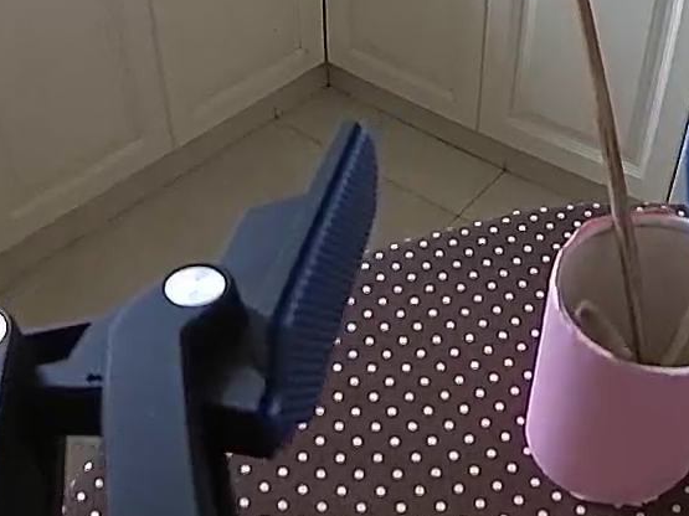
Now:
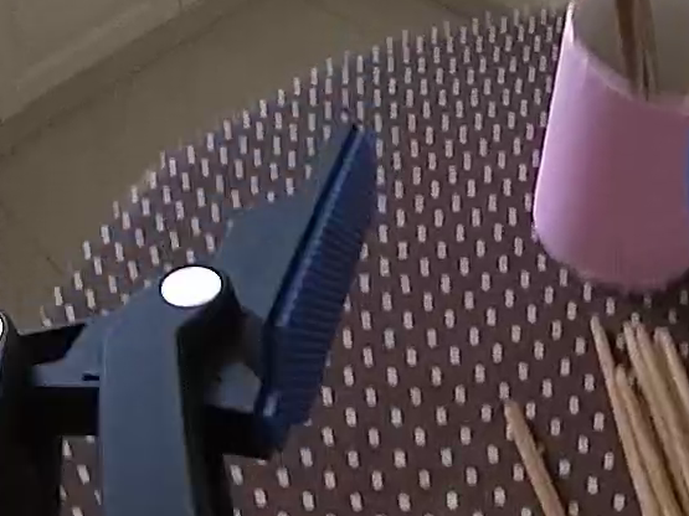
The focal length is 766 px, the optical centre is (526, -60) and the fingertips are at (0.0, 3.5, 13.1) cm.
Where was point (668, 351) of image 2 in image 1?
out of view
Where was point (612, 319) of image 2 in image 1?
out of view
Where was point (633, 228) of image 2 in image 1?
[623, 459]
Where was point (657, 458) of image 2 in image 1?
out of view
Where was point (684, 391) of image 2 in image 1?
out of view
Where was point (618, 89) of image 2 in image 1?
[604, 354]
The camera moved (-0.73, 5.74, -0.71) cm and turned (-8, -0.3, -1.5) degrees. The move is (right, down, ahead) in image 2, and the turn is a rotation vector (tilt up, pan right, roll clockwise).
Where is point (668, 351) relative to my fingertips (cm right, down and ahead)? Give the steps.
Match in image 1: out of view, so can't triangulate
Estimated depth ≈ 27.2 cm
Right of the camera ≈ 5.7 cm
Down from the camera ≈ 16.6 cm
Offset = (right, down, depth) − fingertips = (5.7, 16.6, 27.2) − (0.0, 3.5, 13.1) = (5.7, 13.1, 14.1) cm
Between the fingers? no
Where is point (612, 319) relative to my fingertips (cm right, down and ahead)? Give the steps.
Match in image 1: out of view, so can't triangulate
Estimated depth ≈ 29.0 cm
Right of the camera ≈ 3.6 cm
Down from the camera ≈ 15.8 cm
Offset = (right, down, depth) − fingertips = (3.6, 15.8, 29.0) − (0.0, 3.5, 13.1) = (3.6, 12.3, 15.9) cm
Between the fingers? no
